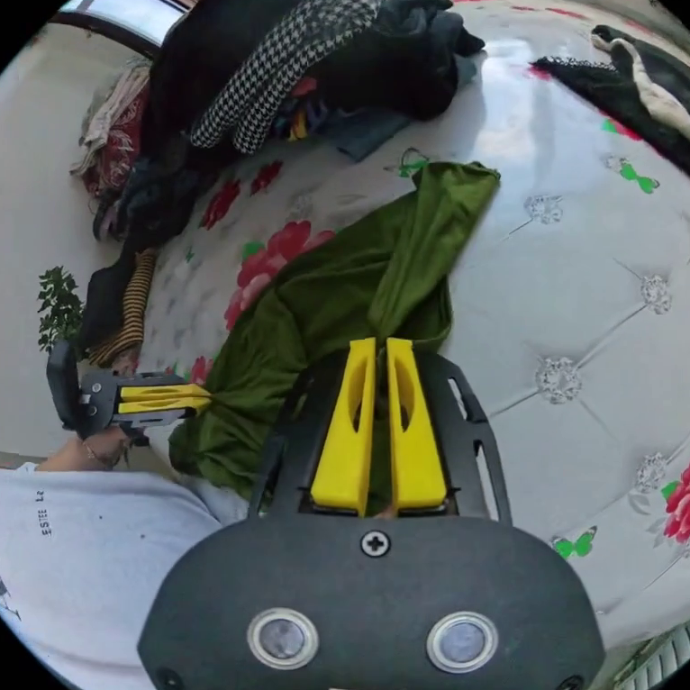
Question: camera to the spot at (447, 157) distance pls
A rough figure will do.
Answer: 28 centimetres

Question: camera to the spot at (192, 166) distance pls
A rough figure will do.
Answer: 64 centimetres

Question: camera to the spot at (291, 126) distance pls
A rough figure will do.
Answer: 39 centimetres

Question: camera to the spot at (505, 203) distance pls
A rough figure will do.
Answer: 23 centimetres

